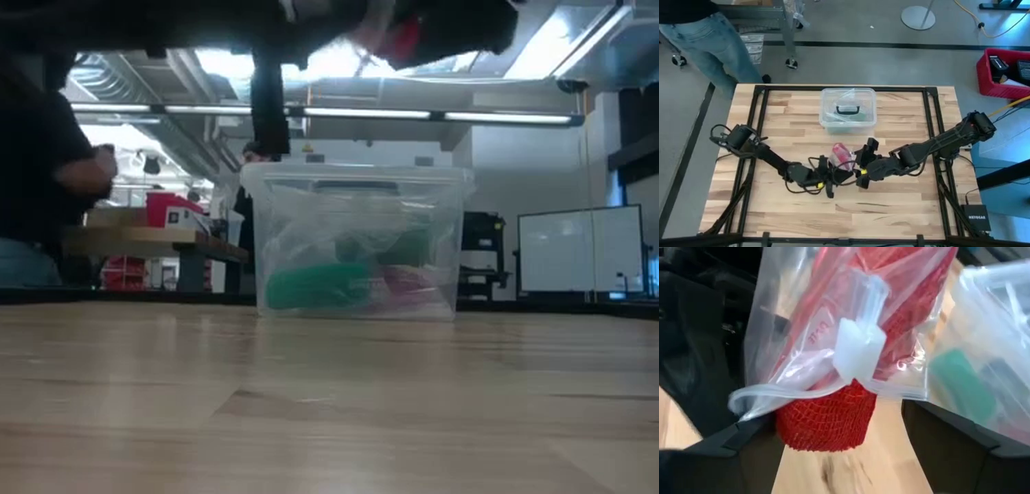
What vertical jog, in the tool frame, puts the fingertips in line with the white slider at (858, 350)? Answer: Up 3.5 centimetres
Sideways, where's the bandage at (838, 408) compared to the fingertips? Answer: Left 0.6 centimetres
